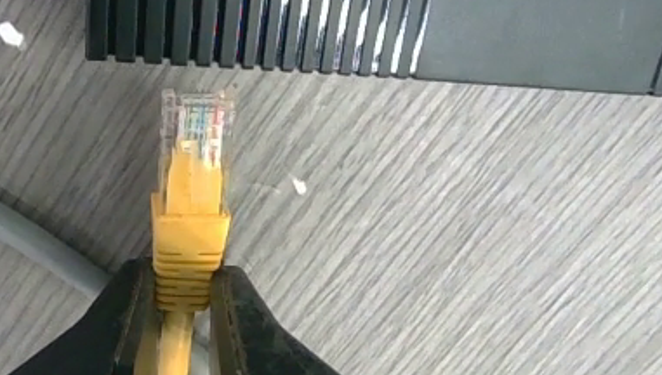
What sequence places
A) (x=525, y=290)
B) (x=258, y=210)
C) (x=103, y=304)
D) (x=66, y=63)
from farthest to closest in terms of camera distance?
(x=525, y=290)
(x=258, y=210)
(x=66, y=63)
(x=103, y=304)

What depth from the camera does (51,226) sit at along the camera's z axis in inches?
5.63

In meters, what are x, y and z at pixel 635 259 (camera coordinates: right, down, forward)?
(0.064, 0.016, 0.175)

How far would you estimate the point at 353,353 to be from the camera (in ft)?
0.559

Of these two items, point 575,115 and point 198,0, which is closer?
point 198,0

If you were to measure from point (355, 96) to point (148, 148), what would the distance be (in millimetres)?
41

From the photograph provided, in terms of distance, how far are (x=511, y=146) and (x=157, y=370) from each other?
82mm

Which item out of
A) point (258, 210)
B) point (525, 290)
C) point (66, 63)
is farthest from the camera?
point (525, 290)

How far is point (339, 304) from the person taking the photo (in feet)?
0.540

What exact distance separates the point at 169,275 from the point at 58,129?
0.035 meters

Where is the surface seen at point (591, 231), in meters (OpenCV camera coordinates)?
(0.053, 0.009, 0.170)

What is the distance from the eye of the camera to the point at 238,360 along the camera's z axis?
9.1 centimetres

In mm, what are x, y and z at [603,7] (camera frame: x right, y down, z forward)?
(40, -27, 123)

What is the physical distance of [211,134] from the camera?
123 millimetres

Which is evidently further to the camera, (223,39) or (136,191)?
(136,191)

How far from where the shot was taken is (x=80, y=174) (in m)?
0.140

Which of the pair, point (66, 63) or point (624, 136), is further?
point (624, 136)

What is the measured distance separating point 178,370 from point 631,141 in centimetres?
10.1

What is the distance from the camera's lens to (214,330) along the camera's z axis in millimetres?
112

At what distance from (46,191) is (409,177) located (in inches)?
2.84

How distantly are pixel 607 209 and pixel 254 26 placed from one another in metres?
0.092

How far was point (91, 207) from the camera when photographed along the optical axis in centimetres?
14.3

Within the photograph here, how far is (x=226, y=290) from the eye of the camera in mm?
121
